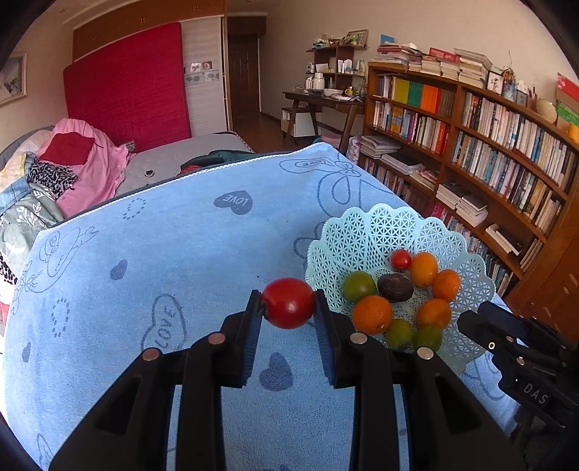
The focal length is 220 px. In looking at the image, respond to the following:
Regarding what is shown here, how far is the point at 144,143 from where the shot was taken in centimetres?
227.0

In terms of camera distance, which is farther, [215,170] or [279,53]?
[279,53]

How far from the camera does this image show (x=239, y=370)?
0.067m

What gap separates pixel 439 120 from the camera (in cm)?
102.4

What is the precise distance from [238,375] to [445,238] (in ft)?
0.940

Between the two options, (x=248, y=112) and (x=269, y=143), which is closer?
(x=269, y=143)

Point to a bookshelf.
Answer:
(489, 145)

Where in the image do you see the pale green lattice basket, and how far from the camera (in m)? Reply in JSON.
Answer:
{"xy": [376, 232], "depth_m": 0.270}

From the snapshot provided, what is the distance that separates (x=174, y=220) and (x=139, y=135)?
2.851 m

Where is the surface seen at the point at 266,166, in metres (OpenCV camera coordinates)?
(-0.044, -0.156, 0.463)

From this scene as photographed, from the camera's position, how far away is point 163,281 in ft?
0.801

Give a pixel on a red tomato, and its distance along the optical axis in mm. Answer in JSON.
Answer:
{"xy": [288, 303], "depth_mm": 108}

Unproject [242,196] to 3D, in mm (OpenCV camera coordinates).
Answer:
(-78, -75, 379)

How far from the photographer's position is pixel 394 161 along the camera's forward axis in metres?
1.481

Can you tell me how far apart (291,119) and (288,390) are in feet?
9.536

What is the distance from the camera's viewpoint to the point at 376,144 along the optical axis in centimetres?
153.6

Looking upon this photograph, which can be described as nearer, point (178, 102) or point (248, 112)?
point (178, 102)

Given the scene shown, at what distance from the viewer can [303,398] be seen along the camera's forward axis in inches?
6.28

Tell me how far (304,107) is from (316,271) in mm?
2904

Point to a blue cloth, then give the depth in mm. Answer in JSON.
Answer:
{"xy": [163, 254], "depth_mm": 276}

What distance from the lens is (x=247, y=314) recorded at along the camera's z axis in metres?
0.097
